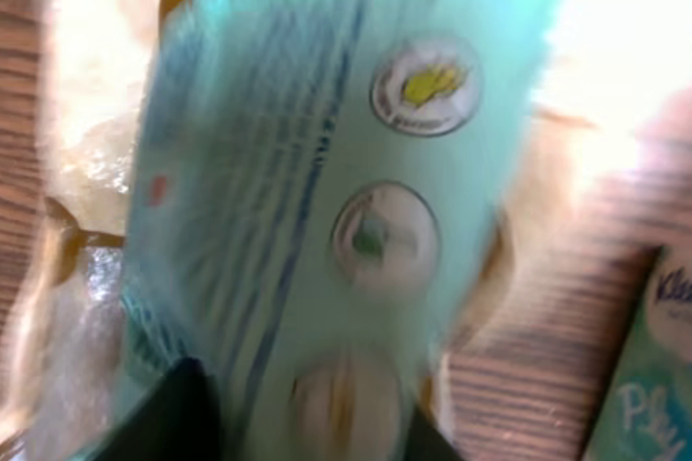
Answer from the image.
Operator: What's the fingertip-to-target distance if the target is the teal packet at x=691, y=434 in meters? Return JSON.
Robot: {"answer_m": 0.093}
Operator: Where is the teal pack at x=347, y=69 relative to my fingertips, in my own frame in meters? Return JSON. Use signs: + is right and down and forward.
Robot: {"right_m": 0.019, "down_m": -0.045, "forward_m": 0.056}
